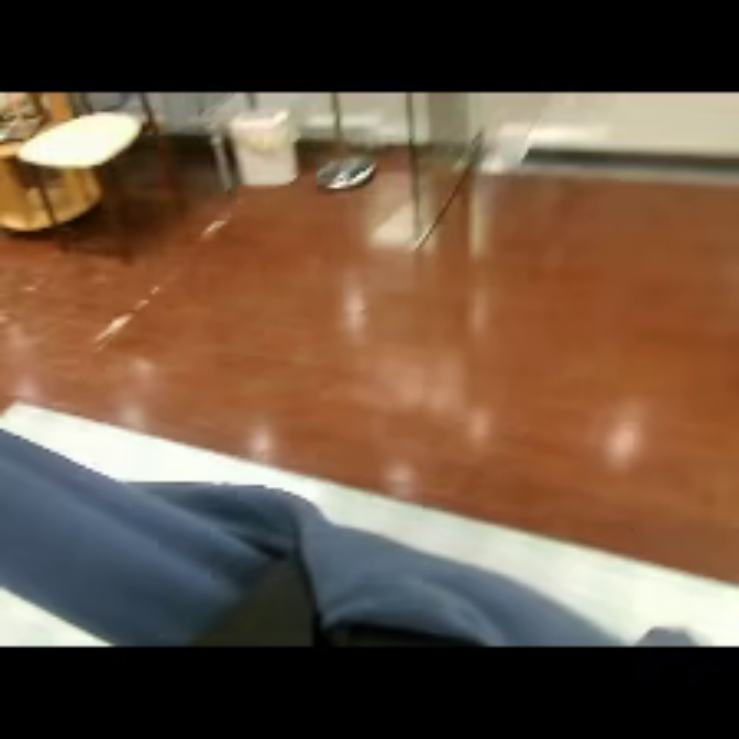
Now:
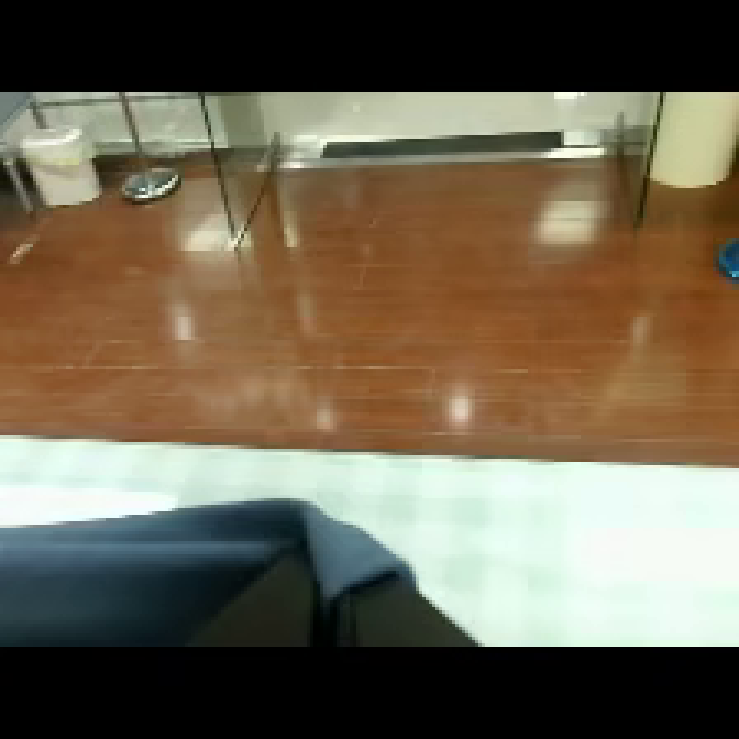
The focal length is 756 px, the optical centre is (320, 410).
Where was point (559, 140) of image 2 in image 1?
out of view
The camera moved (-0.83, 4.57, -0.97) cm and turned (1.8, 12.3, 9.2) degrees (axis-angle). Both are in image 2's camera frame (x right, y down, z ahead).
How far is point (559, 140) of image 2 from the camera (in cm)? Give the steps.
Match in image 1: out of view, so can't triangulate
Estimated depth: about 147.2 cm
